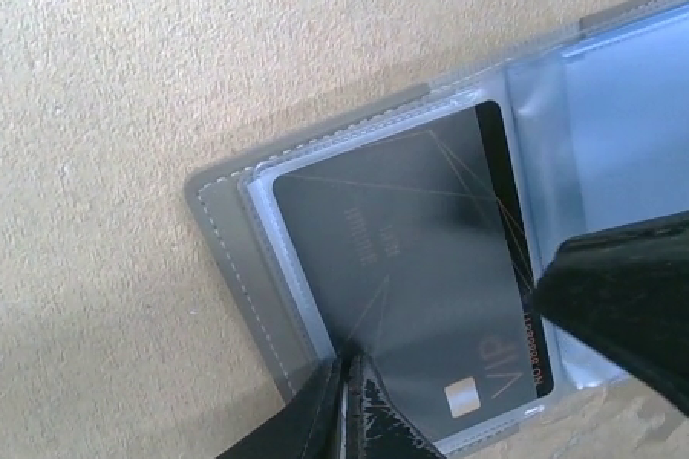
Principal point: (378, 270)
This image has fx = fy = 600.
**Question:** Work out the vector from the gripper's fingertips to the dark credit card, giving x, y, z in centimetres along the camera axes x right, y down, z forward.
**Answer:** (1.5, -3.4, -0.3)

